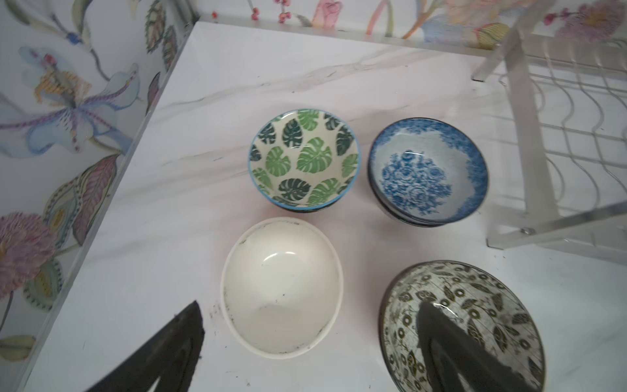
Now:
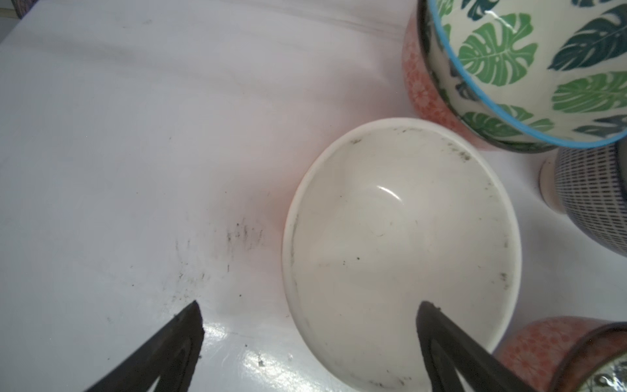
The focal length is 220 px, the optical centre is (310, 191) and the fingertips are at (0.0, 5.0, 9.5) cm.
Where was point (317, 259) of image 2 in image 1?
[258, 305]
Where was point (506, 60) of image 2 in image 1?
[322, 157]
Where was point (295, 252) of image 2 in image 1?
[230, 307]
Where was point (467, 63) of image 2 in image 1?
[303, 167]
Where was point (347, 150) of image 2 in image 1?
[241, 247]
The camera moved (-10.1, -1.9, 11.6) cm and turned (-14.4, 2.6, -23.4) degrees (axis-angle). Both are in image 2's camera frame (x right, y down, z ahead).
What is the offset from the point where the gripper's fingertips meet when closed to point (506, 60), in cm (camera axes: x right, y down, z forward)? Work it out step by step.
Same point in image 1: (322, 157)
Lens distortion: small
Corrected for the turn = (322, 157) rotated by (14.4, -2.6, 23.4) degrees = (338, 105)
Disparity in x = 338 − 506 = -168 px
Pixels from centre = 338 − 310 = 28 px
Depth = (focal length × move right − pixels from centre × move ahead) / disparity = (220 × (-10.1) − 28 × 11.6) / (-168) = (-2222 − 324.8) / (-168) = -2546.8 / (-168) = 15.2 cm
Right of the camera ≈ 13.6 cm
Down from the camera ≈ -8.5 cm
From the fingertips = (right, down, depth) − fingertips = (13.6, -8.5, 15.2) − (0.0, 5.0, 9.5) = (13.6, -13.5, 5.7) cm
Between the fingers? no
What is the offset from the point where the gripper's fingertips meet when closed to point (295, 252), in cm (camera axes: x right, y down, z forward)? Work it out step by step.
Same point in image 1: (230, 307)
Lens distortion: small
Corrected for the turn = (230, 307) rotated by (14.4, -2.6, 23.4) degrees = (198, 207)
Disparity in x = 198 − 295 = -97 px
Pixels from centre = 198 − 310 = -112 px
Depth = (focal length × move right − pixels from centre × move ahead) / disparity = (220 × (-10.1) − (-112) × 11.6) / (-97) = (-2222 − (-1299.2)) / (-97) = -922.8 / (-97) = 9.5 cm
Right of the camera = (x − centre x) × depth / focal length = (295 − 310) × 9.5 / 220 = -0.6 cm
Down from the camera = (y − centre y) × depth / focal length = (252 − 191) × 9.5 / 220 = 2.6 cm
From the fingertips = (right, down, depth) − fingertips = (-0.6, 2.6, 9.5) − (0.0, 5.0, 9.5) = (-0.6, -2.4, 0.0) cm
Between the fingers? no
